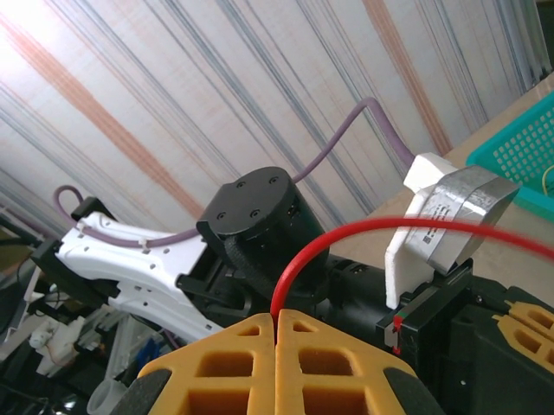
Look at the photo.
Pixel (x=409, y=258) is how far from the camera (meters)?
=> 0.171 meters
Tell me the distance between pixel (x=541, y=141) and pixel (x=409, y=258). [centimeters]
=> 50.9 centimeters
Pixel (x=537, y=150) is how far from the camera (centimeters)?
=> 52.7 centimeters
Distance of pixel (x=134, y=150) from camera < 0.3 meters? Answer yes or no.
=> no
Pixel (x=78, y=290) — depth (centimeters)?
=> 39.3 centimeters
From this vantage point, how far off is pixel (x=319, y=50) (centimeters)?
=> 64.5 centimeters
